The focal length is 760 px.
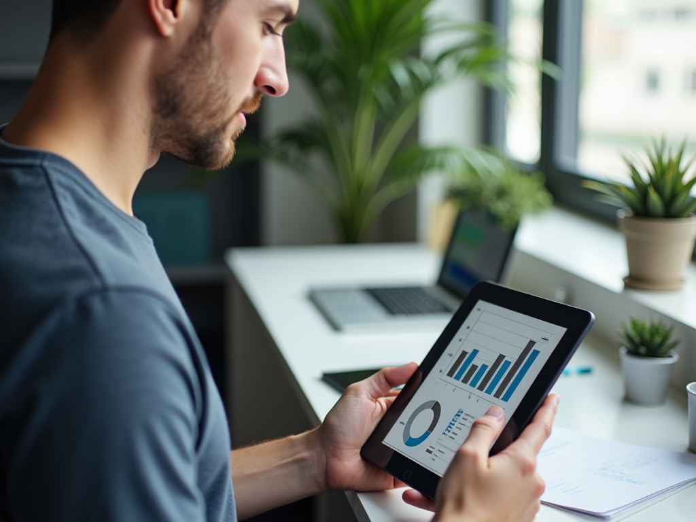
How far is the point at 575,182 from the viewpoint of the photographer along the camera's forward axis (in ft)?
7.24

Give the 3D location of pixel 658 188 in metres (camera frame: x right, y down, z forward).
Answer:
(0.53, -0.12, 1.30)

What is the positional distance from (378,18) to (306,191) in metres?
1.15

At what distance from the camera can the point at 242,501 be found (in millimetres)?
955

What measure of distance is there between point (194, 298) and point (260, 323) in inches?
83.0

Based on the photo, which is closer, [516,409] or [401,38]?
[516,409]

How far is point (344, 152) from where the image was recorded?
2.53m

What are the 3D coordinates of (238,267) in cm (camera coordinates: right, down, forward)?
(-29, 2, 203)

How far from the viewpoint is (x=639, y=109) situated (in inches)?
82.7

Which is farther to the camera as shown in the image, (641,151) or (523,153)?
(523,153)

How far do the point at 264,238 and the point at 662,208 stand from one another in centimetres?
225

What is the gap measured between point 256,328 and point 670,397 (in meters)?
1.19

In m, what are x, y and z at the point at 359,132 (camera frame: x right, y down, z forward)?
(0.04, -0.41, 2.47)

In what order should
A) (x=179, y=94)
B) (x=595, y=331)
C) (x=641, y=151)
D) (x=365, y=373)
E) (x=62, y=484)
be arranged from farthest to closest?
(x=641, y=151), (x=595, y=331), (x=365, y=373), (x=179, y=94), (x=62, y=484)

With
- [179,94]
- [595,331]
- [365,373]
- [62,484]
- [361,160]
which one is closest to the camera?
[62,484]

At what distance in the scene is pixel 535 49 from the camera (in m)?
2.42

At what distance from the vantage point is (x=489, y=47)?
2240 millimetres

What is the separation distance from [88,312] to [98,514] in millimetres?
142

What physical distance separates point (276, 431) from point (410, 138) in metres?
1.24

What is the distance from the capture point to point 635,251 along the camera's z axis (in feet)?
4.40

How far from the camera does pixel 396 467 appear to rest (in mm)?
878

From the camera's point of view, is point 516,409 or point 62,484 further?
point 516,409

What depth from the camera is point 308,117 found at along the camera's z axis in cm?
324
